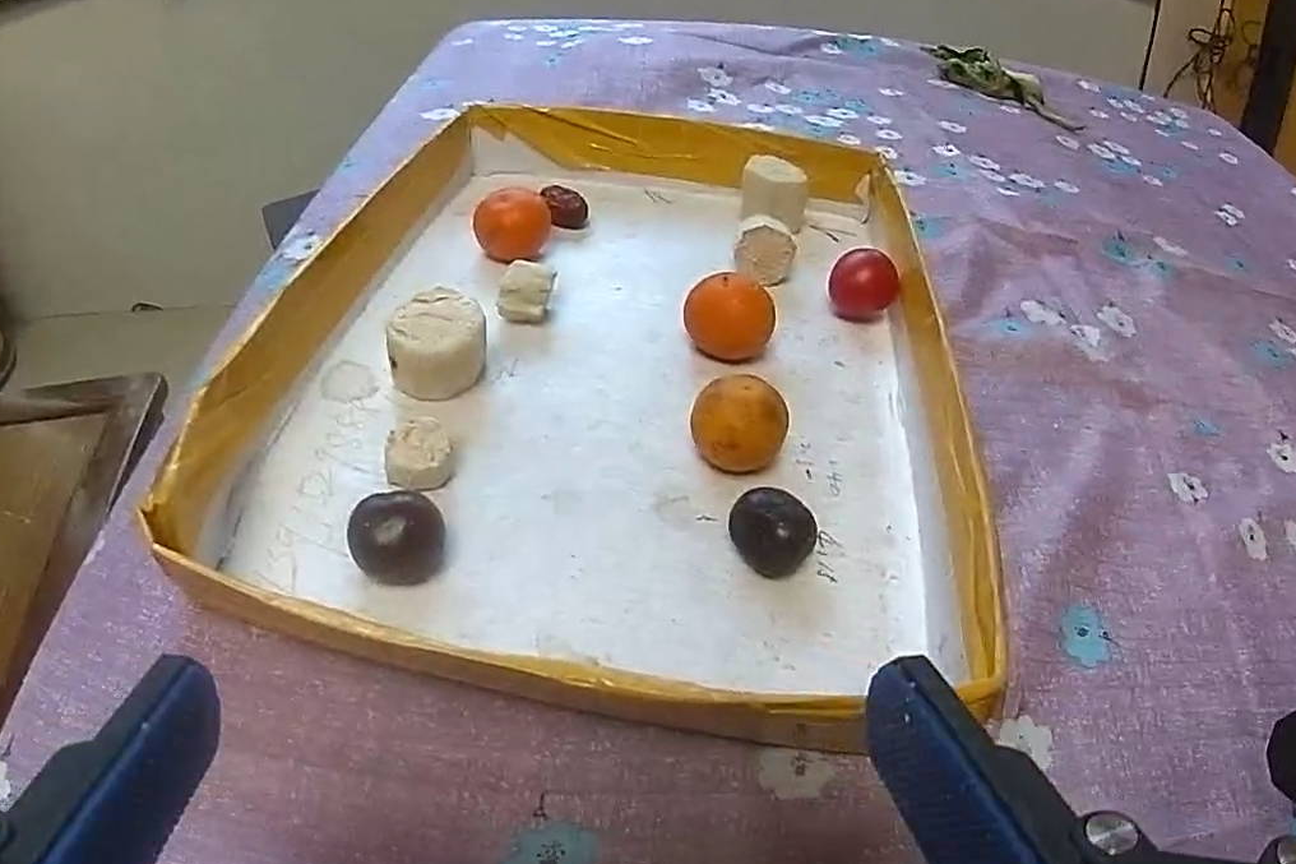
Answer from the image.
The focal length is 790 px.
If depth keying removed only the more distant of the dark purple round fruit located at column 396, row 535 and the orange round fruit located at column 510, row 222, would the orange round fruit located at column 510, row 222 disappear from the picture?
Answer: yes
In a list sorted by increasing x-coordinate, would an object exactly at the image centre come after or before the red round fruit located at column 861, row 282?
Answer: before
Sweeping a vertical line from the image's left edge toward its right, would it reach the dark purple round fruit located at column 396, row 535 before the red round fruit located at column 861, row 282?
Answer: yes
